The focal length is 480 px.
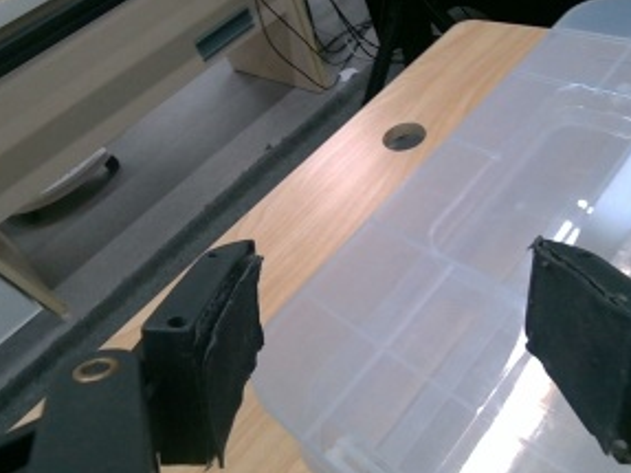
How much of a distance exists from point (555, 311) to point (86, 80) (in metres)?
1.41

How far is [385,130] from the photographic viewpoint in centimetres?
55.2

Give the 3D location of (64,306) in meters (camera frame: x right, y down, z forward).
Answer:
(-0.735, 0.208, 1.443)

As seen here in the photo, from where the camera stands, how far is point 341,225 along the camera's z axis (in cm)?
47.4

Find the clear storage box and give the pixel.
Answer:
(493, 234)

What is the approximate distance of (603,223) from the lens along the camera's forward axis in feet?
0.43

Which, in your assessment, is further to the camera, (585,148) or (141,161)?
(141,161)

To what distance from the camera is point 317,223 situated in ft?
1.60

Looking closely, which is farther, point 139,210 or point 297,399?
point 139,210

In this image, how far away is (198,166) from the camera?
1.74 m

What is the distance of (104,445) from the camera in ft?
0.18

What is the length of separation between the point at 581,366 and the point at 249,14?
1.63m

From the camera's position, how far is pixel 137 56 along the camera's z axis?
1.34 meters

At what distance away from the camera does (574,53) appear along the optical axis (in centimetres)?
50.9

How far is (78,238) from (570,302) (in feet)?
5.93

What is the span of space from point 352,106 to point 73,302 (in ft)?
3.60

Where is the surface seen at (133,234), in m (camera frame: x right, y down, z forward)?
(-0.593, -0.006, 1.597)

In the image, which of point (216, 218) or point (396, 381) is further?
point (216, 218)
